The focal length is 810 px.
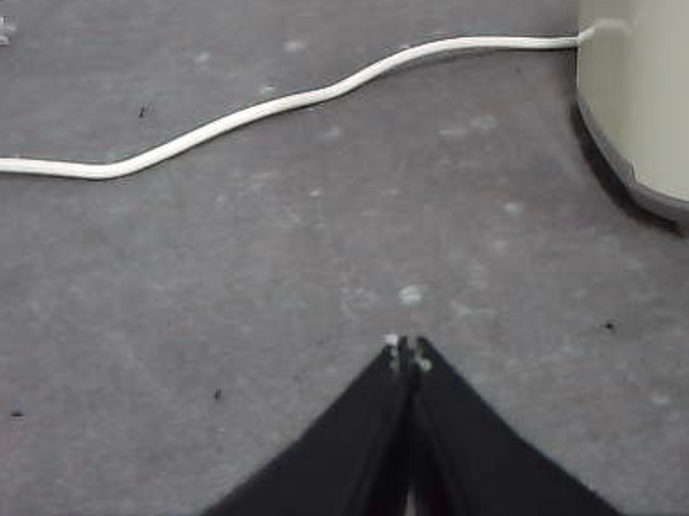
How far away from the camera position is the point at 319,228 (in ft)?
1.241

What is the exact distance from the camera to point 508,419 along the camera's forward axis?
272mm

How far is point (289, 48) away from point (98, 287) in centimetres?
26.5

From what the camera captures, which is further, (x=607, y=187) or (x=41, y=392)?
(x=607, y=187)

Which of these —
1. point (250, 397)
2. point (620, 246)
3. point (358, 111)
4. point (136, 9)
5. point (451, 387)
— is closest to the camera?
point (451, 387)

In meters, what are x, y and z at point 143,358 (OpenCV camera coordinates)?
(-0.077, 0.038, 0.324)

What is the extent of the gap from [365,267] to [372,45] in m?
0.250

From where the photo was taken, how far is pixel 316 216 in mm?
387

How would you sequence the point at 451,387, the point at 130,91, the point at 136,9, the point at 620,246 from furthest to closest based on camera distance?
the point at 136,9
the point at 130,91
the point at 620,246
the point at 451,387

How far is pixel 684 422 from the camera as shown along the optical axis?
259 mm

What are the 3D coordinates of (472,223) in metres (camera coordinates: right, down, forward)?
(0.058, -0.016, 0.363)

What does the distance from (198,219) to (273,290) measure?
0.075m

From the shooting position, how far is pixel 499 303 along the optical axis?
31.7 centimetres

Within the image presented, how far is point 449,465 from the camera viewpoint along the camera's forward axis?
0.298ft

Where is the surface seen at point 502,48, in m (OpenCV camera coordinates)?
(0.103, -0.136, 0.511)

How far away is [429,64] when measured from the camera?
20.02 inches

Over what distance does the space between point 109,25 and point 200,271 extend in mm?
368

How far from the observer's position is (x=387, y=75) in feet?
1.659

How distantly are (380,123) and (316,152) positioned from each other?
0.140ft

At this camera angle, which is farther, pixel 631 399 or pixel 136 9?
pixel 136 9

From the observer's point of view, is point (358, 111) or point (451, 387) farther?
point (358, 111)

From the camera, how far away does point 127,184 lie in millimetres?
438

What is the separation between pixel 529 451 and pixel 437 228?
27.4 cm
